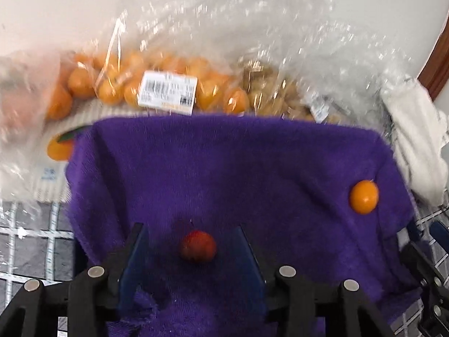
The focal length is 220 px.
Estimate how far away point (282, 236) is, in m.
0.167
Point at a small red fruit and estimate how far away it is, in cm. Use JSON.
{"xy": [198, 246], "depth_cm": 13.9}
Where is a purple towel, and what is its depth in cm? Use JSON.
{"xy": [231, 167], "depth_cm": 19.5}
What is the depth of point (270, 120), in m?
0.189
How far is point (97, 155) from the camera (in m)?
0.154
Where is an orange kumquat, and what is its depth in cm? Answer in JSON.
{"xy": [364, 196], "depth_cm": 17.0}
